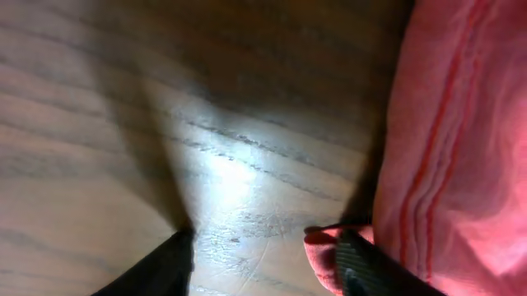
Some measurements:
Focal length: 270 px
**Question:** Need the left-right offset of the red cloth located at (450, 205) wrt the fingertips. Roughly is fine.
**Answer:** I'd say 0.05 m to the right.

